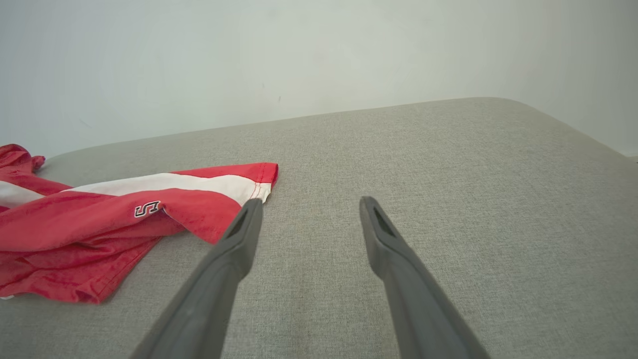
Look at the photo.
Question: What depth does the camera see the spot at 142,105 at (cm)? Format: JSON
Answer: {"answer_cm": 65.0}

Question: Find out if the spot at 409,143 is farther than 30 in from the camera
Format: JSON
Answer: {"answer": false}

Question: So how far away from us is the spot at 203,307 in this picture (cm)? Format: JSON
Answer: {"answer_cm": 6.4}

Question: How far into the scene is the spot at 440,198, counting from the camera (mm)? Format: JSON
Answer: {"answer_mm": 232}

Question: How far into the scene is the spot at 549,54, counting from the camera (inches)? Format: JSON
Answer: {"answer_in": 20.7}

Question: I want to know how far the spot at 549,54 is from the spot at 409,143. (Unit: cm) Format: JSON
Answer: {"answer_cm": 51.9}

